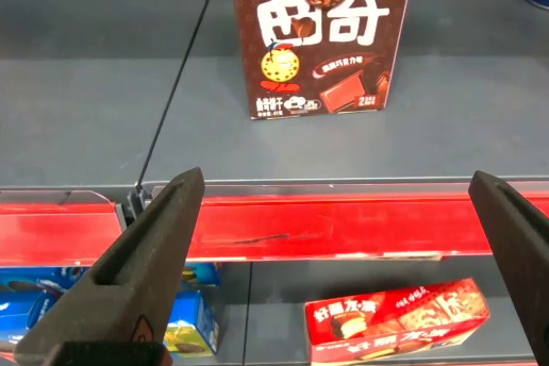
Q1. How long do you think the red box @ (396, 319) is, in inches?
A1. Roughly 9.6 in.

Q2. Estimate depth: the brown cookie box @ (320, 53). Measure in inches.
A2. Roughly 8.1 in.

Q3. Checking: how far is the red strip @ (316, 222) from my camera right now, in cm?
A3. Roughly 21.2 cm.

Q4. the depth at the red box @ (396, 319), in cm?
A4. Roughly 46.2 cm.

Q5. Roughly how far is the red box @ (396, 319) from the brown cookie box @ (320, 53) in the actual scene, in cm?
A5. Roughly 37.6 cm.

